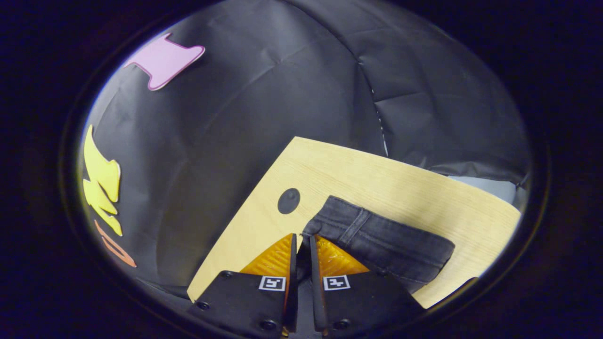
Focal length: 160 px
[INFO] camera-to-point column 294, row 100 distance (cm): 36.1
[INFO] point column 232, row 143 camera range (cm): 31.2
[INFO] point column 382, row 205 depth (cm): 15.6
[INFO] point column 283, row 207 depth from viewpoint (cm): 26.5
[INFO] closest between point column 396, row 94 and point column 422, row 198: point column 422, row 198
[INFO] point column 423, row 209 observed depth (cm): 11.8
